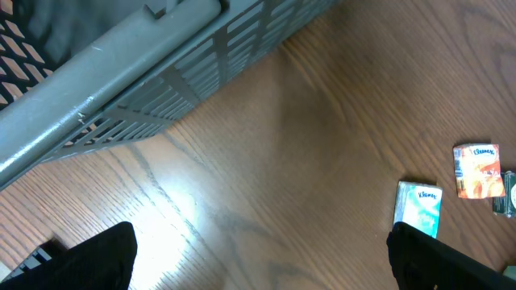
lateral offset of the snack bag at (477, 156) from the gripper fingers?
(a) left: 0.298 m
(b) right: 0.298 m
b
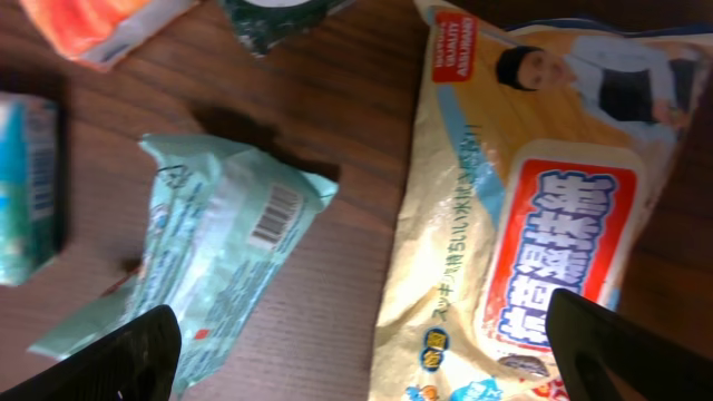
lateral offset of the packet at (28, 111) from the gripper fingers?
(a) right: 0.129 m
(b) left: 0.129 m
b
